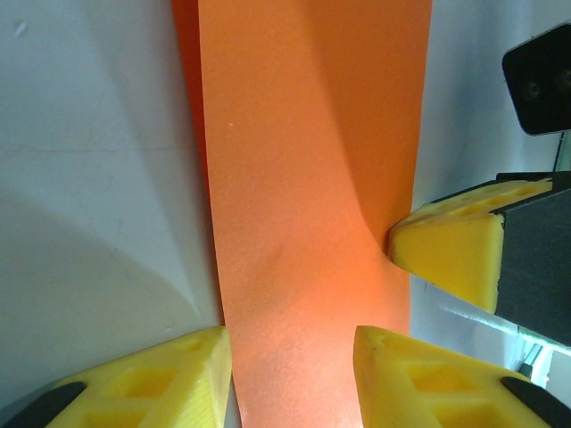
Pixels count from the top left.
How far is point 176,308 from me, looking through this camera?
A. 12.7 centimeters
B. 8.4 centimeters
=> B. 8.4 centimeters
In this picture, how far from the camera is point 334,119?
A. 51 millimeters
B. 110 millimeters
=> B. 110 millimeters
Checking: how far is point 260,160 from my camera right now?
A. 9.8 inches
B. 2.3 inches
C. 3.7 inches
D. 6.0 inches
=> C. 3.7 inches
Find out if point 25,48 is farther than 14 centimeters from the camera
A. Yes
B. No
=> B. No
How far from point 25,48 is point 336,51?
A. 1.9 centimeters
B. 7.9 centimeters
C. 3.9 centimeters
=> B. 7.9 centimeters
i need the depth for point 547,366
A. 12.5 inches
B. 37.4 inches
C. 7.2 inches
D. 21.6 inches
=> D. 21.6 inches
